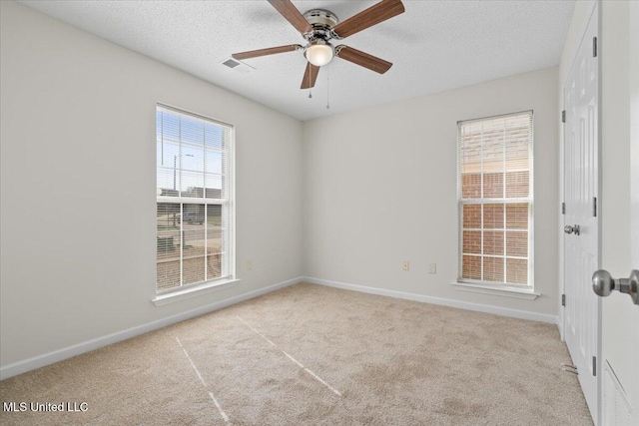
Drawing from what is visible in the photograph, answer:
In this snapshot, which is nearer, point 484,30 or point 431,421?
point 431,421

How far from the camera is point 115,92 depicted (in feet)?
8.89

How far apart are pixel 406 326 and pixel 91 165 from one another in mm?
3232

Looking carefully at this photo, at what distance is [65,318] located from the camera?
94.3 inches

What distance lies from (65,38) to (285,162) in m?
2.75

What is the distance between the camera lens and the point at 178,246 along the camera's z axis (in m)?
3.26

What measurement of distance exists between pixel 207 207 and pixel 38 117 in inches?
65.1

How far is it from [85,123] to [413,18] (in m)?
2.78

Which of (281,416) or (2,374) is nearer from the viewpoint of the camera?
(281,416)

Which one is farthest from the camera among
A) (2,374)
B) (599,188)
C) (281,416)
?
(2,374)

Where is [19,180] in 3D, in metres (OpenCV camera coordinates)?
(-2.15, -0.24, 2.18)

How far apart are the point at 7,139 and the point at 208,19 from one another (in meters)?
1.66

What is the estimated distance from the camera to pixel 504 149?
11.2 ft

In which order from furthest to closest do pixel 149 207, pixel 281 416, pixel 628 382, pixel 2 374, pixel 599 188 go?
pixel 149 207
pixel 2 374
pixel 281 416
pixel 599 188
pixel 628 382

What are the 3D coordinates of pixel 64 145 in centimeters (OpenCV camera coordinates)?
(-202, -54, 241)

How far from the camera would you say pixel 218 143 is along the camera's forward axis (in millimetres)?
3709

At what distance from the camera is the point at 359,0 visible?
214 centimetres

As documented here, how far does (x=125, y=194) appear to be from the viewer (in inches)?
109

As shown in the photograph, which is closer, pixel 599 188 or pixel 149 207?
pixel 599 188

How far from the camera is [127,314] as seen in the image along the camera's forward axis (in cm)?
279

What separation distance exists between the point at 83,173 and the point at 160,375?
1.73 m

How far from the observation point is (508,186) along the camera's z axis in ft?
11.2

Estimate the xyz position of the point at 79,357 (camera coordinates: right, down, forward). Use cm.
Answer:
(-190, 115, 241)
